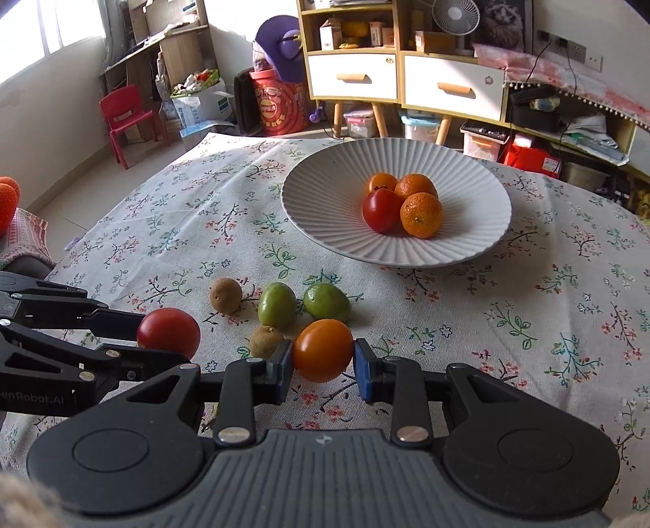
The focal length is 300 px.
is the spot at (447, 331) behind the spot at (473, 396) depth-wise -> Yes.
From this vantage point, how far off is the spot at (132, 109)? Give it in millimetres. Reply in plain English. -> The spot at (132, 109) lies at roughly 1470 mm from the camera.
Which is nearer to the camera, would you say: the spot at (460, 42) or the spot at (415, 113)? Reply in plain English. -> Of the two, the spot at (460, 42) and the spot at (415, 113), the one nearest the camera is the spot at (460, 42).
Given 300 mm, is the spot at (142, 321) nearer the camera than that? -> Yes.
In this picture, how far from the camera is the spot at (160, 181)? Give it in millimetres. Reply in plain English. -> The depth at the spot at (160, 181) is 421 mm.
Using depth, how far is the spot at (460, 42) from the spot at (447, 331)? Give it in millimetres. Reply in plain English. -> distance from the spot at (460, 42) to the spot at (447, 331) is roughly 1117 mm
